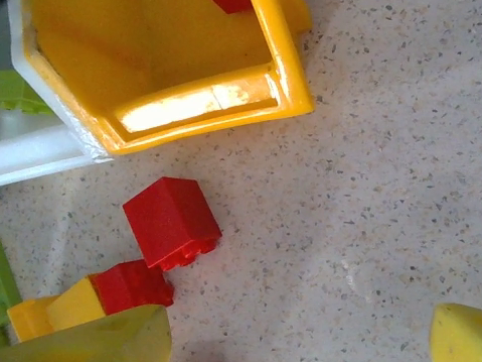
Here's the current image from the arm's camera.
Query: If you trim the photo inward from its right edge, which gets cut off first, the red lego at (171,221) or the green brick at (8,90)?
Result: the red lego
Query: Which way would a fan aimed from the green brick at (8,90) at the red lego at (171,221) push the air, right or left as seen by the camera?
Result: right
